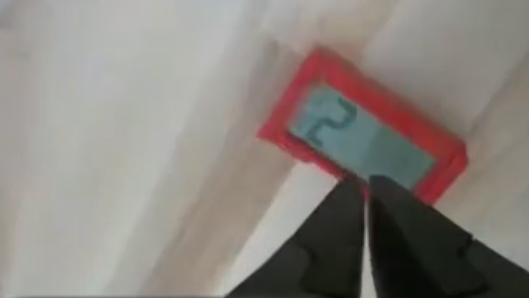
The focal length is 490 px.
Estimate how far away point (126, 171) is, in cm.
19.5
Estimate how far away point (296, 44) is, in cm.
16.6
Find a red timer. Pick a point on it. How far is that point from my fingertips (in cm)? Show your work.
Where the fingertips would meet: at (369, 197), depth ≈ 11.0 cm
Red timer: at (342, 123), depth ≈ 16.3 cm
Ahead = object depth - fingertip depth = 16.3 - 11.0 = 5.3 cm
Right of the fingertips ≈ -0.4 cm
Down from the fingertips ≈ -1.5 cm
Distance = √(ahead² + right² + down²) = √(5.3² + (-0.4)² + (-1.5)²) = 5.5 cm
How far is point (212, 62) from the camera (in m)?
0.17
